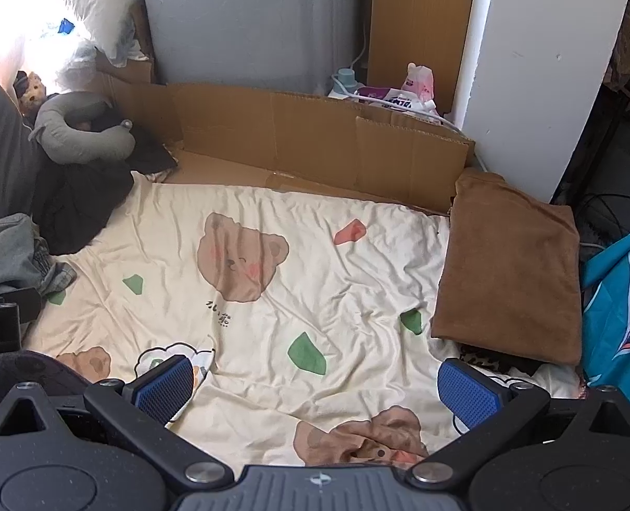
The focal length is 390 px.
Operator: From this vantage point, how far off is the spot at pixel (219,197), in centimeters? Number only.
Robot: 88.3
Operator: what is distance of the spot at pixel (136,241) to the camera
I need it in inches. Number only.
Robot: 31.4
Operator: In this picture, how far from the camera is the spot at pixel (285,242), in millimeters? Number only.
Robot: 797
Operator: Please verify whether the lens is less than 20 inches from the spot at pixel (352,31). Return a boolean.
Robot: false
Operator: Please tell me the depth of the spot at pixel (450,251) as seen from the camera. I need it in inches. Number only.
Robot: 25.5
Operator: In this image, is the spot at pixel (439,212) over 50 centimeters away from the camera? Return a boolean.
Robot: true
